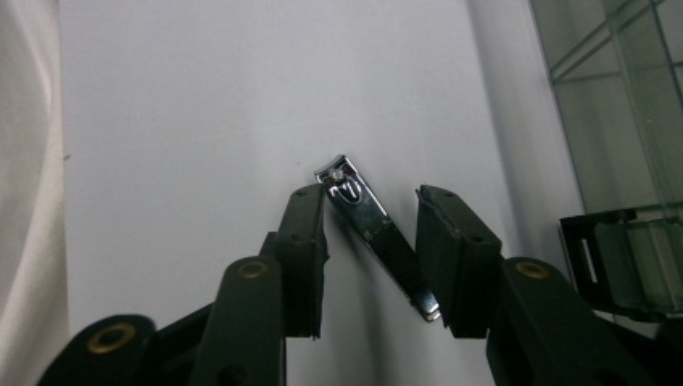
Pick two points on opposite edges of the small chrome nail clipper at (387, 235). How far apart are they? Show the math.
Actual size ≈ 1.0 cm
Endpoints: (371, 249), (397, 228)
Size in the image = √((397 − 371)² + (249 − 228)²) = 33 px
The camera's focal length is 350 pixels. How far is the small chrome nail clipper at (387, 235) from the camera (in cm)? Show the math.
Distance from the camera = focal length × actual size / size in the image = 350 × 1.0 / 33 = 10.6 cm
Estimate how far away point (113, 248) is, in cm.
11.4
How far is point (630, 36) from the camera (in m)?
0.081
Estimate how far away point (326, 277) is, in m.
0.110
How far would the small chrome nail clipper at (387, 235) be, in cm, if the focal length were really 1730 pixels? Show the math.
Distance from the camera = focal length × actual size / size in the image = 1730 × 1.0 / 33 = 52.4 cm
